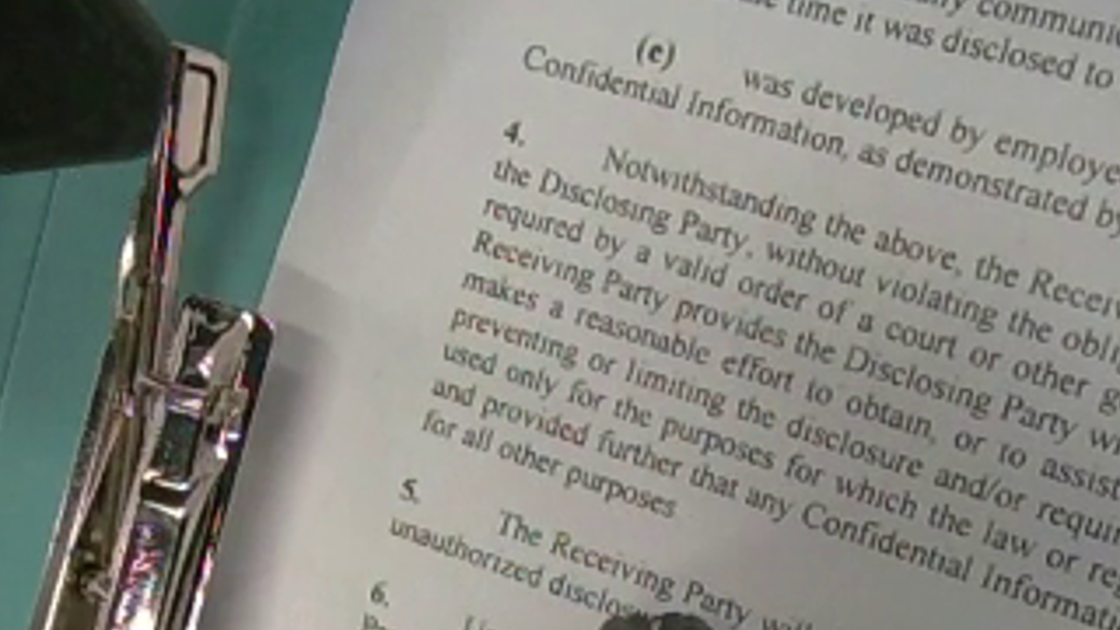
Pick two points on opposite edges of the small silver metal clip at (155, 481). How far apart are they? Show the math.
True size ≈ 1.7 cm
Edge pixels: (77, 461), (226, 499)
Size in pixels = sqrt((226 - 77)^2 + (499 - 461)^2) = 154 px
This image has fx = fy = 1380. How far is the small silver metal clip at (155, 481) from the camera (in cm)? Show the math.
Distance from the camera = focal length * true size / size in pixels = 1380 * 1.7 / 154 = 15.2 cm
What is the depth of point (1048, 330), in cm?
14.0
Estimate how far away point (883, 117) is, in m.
0.146
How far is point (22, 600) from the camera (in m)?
0.183
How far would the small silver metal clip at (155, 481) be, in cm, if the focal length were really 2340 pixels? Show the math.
Distance from the camera = focal length * true size / size in pixels = 2340 * 1.7 / 154 = 25.8 cm
